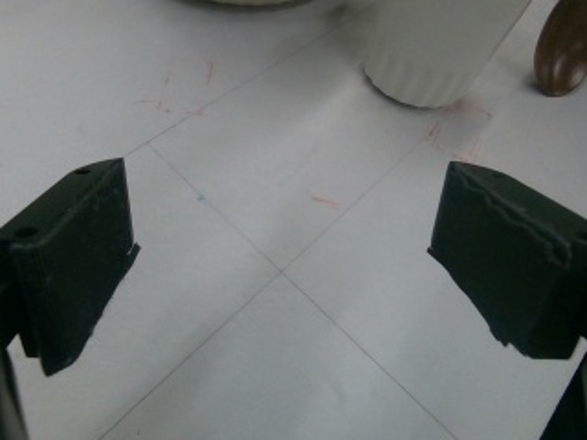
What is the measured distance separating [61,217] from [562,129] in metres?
0.262

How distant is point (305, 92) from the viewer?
0.737 feet

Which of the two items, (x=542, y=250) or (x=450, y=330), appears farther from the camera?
(x=450, y=330)

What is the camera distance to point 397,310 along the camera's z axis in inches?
6.55

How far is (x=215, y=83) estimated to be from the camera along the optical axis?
0.218 m

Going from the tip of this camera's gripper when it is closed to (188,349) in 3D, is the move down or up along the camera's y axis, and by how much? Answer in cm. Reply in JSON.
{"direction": "down", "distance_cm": 5.2}

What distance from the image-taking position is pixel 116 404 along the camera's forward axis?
13.0 centimetres

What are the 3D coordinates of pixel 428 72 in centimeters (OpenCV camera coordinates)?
(6.7, -7.4, 20.5)

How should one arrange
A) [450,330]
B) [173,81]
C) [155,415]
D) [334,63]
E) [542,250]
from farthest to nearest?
[334,63]
[173,81]
[450,330]
[155,415]
[542,250]

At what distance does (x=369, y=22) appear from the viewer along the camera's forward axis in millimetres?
266

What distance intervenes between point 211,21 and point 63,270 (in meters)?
0.221

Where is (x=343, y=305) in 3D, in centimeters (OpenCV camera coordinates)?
(2.0, 3.5, 16.4)

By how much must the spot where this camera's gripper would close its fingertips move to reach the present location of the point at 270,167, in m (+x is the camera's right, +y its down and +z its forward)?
(-0.006, -0.021, 0.086)

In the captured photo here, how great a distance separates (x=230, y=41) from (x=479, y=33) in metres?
0.134

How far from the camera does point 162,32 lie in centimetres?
23.3

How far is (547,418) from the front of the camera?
154 mm

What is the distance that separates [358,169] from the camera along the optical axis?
7.94 inches

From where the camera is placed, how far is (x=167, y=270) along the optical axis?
158 millimetres

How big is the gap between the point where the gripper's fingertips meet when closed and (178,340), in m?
0.072

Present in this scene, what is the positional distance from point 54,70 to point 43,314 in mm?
189

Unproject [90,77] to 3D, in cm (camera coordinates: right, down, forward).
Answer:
(-11.0, -7.7, 20.5)

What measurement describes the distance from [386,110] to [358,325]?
0.409 feet

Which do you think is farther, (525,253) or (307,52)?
(307,52)

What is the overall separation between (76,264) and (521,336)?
8.7cm

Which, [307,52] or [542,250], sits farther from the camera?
[307,52]

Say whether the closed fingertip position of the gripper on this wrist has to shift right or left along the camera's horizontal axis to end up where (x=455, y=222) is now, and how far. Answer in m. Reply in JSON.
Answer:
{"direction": "right", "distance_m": 0.042}

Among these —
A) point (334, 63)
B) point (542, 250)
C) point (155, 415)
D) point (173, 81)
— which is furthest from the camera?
point (334, 63)
